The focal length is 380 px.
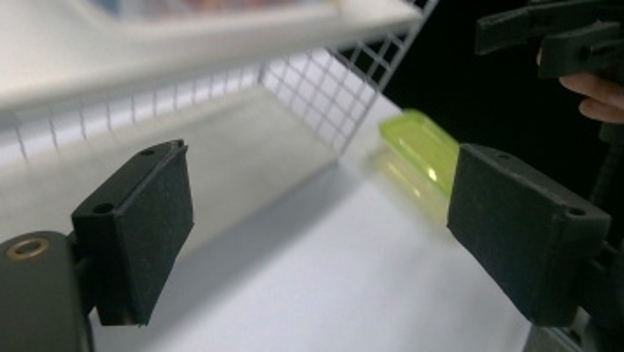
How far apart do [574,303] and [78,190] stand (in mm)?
355

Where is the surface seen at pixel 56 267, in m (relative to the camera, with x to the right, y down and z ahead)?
(-0.043, 0.016, 0.062)

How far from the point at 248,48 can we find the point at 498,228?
0.15 m

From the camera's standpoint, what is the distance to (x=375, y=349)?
0.34 meters

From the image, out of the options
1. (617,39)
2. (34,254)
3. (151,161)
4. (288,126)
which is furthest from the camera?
(288,126)

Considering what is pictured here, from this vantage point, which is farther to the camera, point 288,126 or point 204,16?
point 288,126

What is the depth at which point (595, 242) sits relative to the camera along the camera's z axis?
76mm

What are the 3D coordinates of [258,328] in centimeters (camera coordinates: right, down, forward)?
(-4.4, 12.6, 31.2)

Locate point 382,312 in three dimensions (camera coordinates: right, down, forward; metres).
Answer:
(0.068, 0.132, 0.368)

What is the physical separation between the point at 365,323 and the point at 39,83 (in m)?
0.32

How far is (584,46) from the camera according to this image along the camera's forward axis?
0.671 ft

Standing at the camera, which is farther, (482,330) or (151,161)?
(482,330)

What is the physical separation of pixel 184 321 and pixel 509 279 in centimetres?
26.4

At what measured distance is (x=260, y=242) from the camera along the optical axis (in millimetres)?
368

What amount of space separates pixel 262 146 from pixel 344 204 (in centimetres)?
11.8

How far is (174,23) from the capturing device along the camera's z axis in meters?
0.17

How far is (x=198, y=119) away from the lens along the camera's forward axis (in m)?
0.44

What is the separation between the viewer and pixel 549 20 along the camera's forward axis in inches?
10.39

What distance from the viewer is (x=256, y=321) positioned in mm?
315

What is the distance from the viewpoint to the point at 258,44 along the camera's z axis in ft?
0.67

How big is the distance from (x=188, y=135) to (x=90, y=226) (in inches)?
14.19

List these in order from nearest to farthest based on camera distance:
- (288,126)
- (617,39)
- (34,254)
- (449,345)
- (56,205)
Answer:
(34,254) → (617,39) → (56,205) → (449,345) → (288,126)

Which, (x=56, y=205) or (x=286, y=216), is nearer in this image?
(x=56, y=205)
